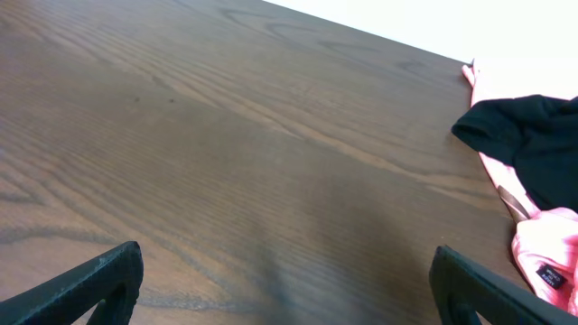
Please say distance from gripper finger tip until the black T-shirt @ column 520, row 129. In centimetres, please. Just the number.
37.5

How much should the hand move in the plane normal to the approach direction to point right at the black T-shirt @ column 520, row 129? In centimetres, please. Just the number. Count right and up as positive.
27.3, -3.6

